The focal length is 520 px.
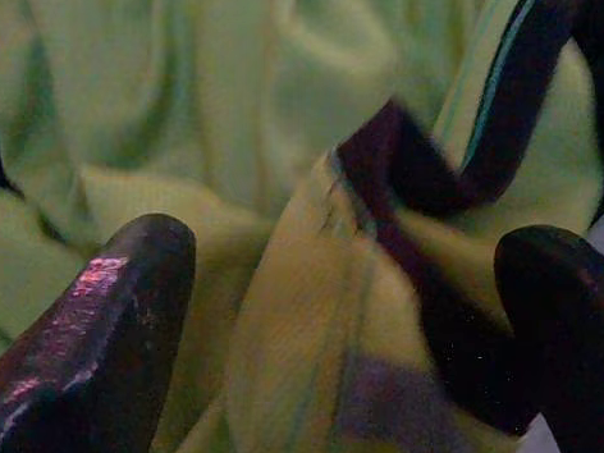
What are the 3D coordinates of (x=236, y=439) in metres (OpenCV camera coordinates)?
(-0.010, 0.034, 0.083)

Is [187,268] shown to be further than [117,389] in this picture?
Yes

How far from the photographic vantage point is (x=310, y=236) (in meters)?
0.093

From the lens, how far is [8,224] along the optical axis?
156mm

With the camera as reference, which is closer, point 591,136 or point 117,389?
point 117,389

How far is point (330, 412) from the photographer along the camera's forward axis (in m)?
0.079

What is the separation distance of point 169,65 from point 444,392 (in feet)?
0.407

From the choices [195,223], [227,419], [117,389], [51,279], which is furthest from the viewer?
[51,279]

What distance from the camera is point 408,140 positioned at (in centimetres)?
10.3

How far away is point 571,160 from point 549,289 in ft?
0.175

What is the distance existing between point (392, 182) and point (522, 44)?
0.054 meters

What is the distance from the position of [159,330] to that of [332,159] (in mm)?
45

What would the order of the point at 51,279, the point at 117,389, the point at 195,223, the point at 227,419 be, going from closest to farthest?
the point at 117,389 → the point at 227,419 → the point at 195,223 → the point at 51,279

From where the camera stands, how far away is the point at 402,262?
3.70 inches

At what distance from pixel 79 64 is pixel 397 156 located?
0.392ft

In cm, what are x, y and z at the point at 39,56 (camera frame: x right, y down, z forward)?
(-9.1, -5.9, 18.0)

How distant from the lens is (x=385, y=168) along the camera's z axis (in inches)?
3.92

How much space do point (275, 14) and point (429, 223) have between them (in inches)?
2.95

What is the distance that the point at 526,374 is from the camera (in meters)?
0.090

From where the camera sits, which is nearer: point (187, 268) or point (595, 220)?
point (187, 268)

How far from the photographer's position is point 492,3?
5.08 inches

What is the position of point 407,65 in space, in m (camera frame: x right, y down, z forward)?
(0.027, -0.042, 0.133)

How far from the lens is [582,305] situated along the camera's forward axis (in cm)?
7.4
